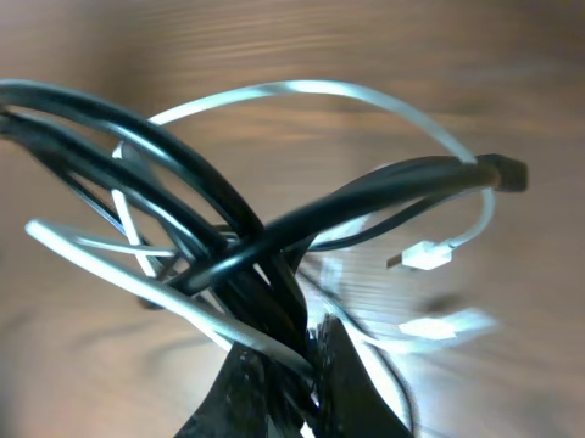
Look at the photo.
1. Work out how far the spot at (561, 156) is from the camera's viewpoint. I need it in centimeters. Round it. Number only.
27
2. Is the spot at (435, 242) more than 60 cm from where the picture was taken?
no
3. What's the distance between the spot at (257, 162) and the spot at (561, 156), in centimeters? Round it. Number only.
23
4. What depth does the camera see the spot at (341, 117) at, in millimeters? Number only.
325
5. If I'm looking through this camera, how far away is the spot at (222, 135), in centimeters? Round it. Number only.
36
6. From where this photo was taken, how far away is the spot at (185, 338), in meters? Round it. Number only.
0.37
